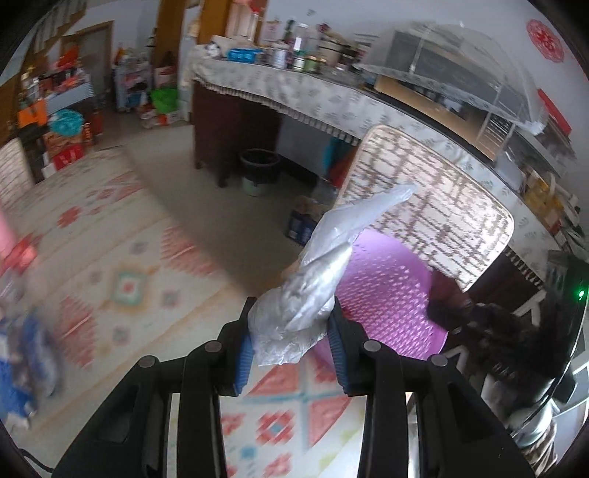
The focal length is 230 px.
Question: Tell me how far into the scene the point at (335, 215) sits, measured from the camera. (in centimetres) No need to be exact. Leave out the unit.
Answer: 10

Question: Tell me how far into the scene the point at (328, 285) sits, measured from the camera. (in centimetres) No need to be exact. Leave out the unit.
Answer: 9

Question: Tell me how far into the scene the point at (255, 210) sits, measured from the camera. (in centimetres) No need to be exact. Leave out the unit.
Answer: 143

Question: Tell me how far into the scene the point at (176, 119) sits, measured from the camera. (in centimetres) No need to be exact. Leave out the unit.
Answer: 226

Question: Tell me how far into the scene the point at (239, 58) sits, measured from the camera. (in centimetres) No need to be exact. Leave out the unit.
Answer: 85

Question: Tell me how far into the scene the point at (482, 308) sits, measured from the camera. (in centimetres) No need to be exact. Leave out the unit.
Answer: 16

